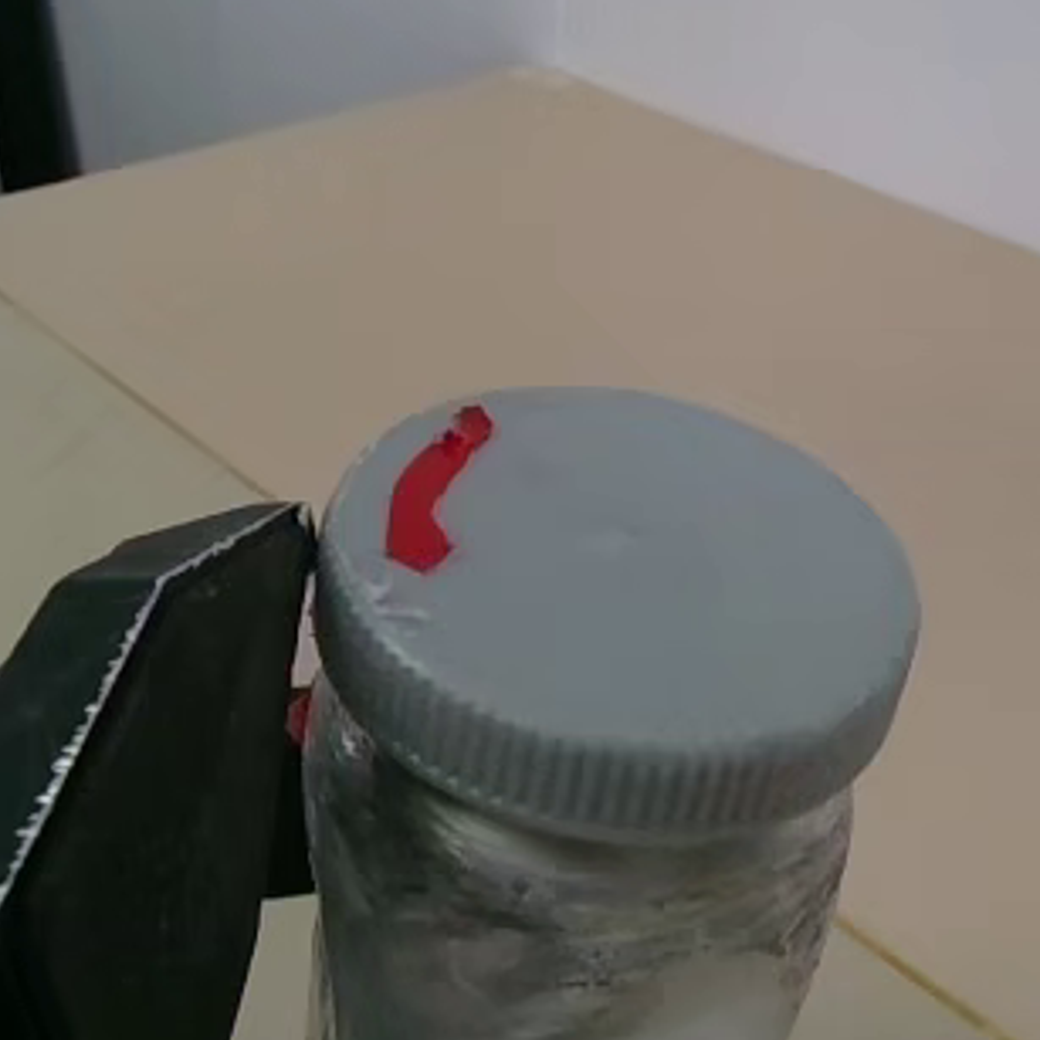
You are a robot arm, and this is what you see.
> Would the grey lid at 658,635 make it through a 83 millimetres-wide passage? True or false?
true
